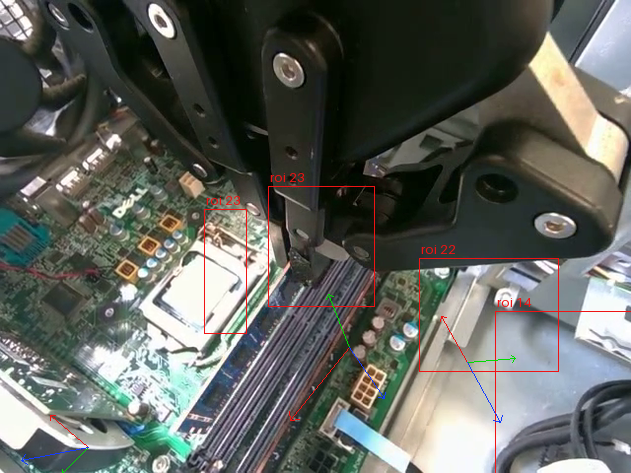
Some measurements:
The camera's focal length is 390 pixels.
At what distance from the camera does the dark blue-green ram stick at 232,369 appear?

around 19.9 cm

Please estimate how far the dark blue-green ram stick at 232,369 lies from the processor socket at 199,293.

around 4.7 cm

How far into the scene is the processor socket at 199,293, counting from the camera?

around 21.8 cm

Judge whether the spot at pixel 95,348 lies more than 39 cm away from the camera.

no

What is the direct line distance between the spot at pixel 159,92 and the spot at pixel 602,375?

around 25.0 cm

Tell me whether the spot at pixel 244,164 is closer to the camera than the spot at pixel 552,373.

yes

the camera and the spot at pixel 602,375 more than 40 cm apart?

no

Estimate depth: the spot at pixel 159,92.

around 9.6 cm

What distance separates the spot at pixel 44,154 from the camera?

around 20.5 cm

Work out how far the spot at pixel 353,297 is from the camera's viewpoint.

around 21.0 cm

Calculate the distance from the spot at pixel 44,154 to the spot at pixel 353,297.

around 18.1 cm

